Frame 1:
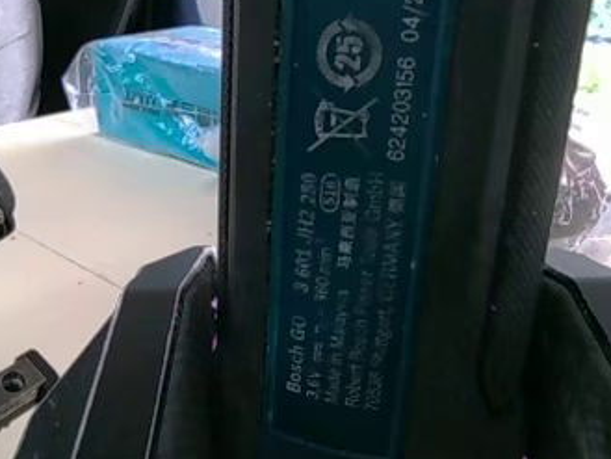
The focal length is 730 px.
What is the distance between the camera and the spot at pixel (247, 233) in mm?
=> 72 millimetres
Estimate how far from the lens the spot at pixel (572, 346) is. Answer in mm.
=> 71 millimetres
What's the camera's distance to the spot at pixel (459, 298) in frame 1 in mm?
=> 70 millimetres
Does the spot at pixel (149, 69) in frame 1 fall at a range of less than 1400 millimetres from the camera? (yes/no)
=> Yes
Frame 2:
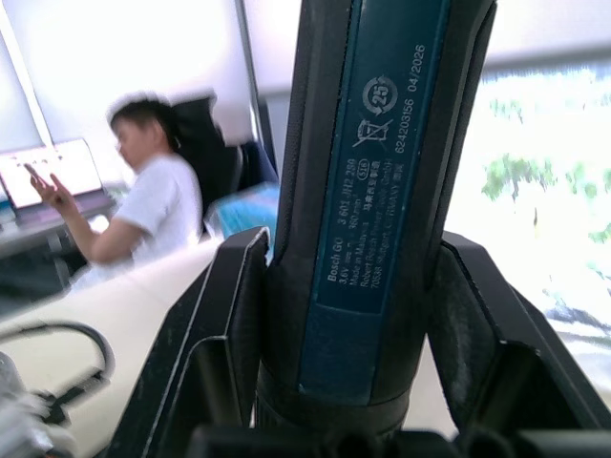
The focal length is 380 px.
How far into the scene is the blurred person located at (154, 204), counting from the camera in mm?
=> 975 millimetres
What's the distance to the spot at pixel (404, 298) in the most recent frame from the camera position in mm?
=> 74 millimetres
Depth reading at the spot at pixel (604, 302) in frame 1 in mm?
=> 73 millimetres
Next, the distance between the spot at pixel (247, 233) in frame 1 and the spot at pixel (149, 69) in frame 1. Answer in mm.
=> 592 millimetres
